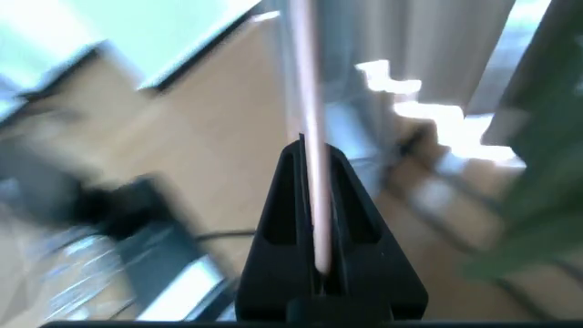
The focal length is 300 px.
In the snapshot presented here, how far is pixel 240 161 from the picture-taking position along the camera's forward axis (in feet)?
4.51

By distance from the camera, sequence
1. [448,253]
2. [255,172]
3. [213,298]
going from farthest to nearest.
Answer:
1. [255,172]
2. [448,253]
3. [213,298]

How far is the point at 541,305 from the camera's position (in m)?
0.80

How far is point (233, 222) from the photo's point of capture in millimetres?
1274

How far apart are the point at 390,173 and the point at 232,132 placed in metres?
0.77

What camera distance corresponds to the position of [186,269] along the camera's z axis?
1.471 feet

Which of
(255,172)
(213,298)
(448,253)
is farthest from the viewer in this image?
(255,172)

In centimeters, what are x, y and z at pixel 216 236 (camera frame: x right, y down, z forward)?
(-30.8, 30.9, 128.2)

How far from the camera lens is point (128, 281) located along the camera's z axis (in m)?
0.48

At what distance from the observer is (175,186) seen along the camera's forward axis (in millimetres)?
1468

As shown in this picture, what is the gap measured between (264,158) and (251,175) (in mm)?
93

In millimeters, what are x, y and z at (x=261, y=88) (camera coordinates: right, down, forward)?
(-128, -379, 1474)

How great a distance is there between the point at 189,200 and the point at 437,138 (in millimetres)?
1089

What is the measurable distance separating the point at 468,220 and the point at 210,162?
1.09 metres

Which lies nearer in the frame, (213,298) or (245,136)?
(213,298)

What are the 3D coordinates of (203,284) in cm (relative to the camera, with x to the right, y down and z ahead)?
(-12.2, 17.4, 43.0)

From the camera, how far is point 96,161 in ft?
5.75

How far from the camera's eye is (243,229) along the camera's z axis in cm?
124.6

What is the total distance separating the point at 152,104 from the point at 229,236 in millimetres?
989

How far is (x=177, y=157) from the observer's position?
152.8 cm

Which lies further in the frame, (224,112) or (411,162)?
(224,112)

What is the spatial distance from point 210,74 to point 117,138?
0.69 meters

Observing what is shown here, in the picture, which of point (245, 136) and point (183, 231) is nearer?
point (183, 231)
